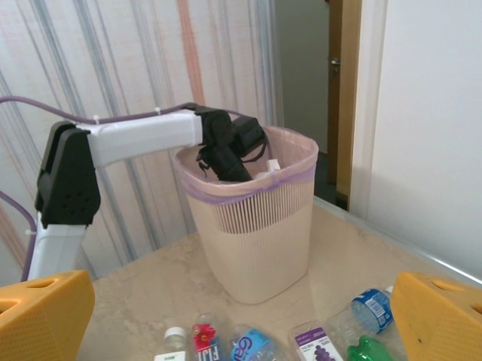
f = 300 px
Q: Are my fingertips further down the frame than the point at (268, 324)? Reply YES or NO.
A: NO
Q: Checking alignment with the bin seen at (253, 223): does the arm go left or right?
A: right
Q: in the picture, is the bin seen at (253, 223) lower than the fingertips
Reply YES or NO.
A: NO
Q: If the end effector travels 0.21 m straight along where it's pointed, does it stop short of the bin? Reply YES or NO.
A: YES
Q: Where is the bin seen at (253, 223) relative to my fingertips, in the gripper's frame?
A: 0.019 m right / 0.226 m down / 0.351 m forward
